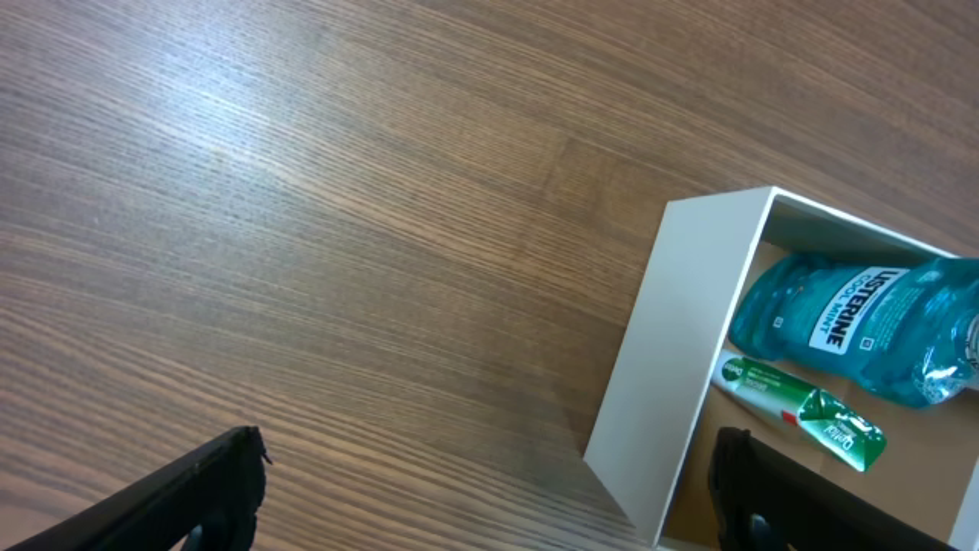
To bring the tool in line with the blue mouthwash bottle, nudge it right.
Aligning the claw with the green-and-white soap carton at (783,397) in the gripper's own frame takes 16 centimeters to the right and 10 centimeters down.
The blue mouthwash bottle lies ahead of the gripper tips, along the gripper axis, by 13 centimeters.
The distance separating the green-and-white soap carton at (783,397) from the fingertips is 24 centimeters.
